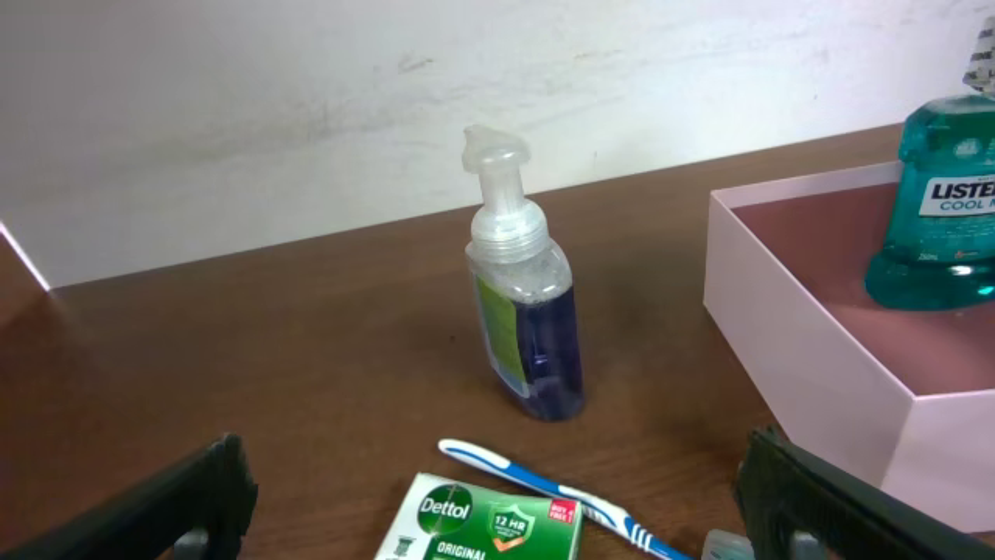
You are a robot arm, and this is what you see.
**If the gripper shifted slightly left, as seen from its camera, would its distance to the teal bottle at 930,273 become larger or smaller?**
Larger

**To move the teal bottle at 930,273 toward the frame edge it is already nearest, should the wrist yaw right or left?**
Left

